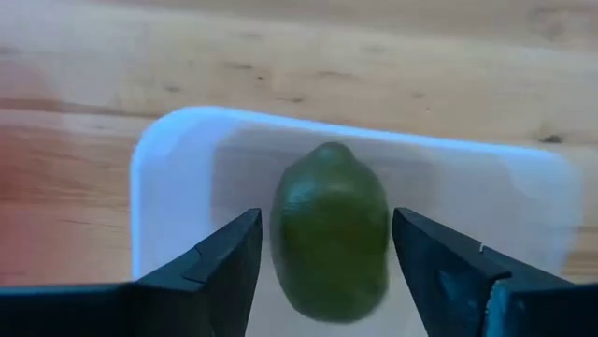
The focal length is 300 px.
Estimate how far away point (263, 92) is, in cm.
13.9
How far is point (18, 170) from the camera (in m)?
0.138
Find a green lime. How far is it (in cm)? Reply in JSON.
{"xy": [329, 229], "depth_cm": 10.3}
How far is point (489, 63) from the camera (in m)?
0.144
